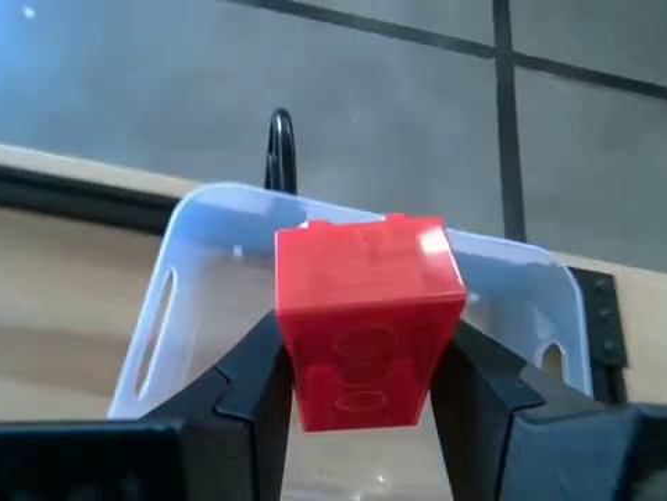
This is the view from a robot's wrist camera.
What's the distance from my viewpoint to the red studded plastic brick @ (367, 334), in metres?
The depth is 0.077 metres.

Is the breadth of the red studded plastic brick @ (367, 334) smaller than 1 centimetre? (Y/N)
N.

